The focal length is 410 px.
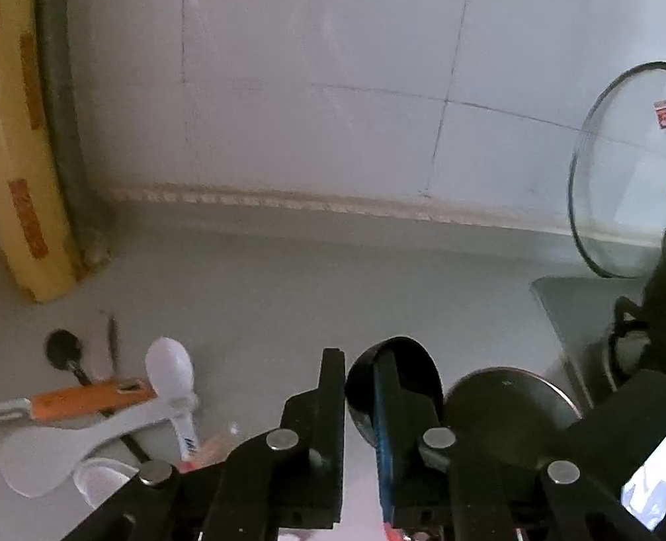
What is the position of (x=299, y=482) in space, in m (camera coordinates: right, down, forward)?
(-0.007, 0.042, 0.074)

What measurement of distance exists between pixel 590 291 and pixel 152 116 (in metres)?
0.569

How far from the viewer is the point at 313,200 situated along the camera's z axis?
0.457 meters

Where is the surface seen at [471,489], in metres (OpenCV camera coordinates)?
(0.024, 0.039, 0.062)

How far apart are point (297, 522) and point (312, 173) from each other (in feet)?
1.353

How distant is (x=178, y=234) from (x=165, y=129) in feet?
0.411

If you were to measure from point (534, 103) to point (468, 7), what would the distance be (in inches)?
5.19

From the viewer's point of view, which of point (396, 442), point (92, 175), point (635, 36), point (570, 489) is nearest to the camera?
point (570, 489)

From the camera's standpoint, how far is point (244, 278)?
41.6cm

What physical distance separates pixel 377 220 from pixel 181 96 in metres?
0.260

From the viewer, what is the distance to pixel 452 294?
43.0 cm

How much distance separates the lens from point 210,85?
15.07 inches

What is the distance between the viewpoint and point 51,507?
203 millimetres

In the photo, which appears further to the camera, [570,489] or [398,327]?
[398,327]

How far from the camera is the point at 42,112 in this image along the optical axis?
27.4cm

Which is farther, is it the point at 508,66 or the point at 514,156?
the point at 514,156

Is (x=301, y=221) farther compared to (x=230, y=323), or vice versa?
(x=301, y=221)

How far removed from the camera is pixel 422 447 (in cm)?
7.7

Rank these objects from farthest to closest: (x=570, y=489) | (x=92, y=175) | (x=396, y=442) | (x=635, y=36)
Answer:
1. (x=92, y=175)
2. (x=635, y=36)
3. (x=396, y=442)
4. (x=570, y=489)

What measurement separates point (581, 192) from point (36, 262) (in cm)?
63.3

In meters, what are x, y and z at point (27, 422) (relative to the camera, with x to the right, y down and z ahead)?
(-0.250, 0.126, 0.247)

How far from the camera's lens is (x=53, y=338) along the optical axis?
0.307 m

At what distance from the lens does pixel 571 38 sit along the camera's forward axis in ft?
1.095
